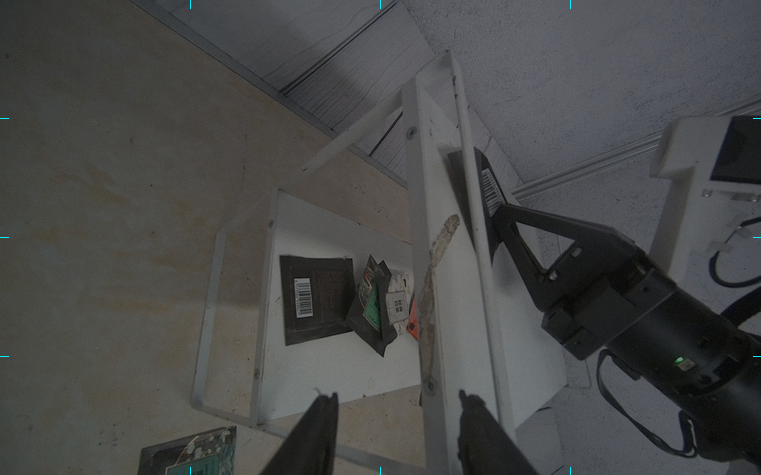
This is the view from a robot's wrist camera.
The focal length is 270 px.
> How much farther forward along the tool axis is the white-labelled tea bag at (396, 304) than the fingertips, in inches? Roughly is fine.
9 inches
